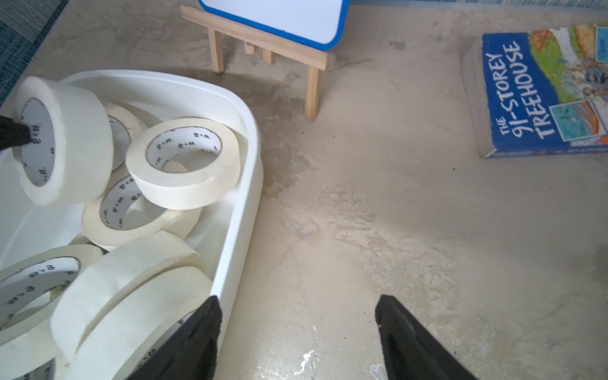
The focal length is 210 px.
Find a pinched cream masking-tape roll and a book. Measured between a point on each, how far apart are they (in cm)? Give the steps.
Pinched cream masking-tape roll: pixel (159, 252), depth ~ 19.1 cm
Book: pixel (535, 77), depth ~ 23.7 cm
Gap in the image plane ~ 42.3 cm
Depth gap = 23.7 - 19.1 = 4.6 cm
Total distance = sqrt(gap in the image plane**2 + depth gap**2) = sqrt(42.3**2 + 4.6**2) = 42.5 cm
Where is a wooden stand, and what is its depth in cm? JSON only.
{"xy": [275, 45], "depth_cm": 23.8}
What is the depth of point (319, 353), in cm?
23.1
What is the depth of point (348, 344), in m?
0.228
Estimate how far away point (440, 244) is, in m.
0.237
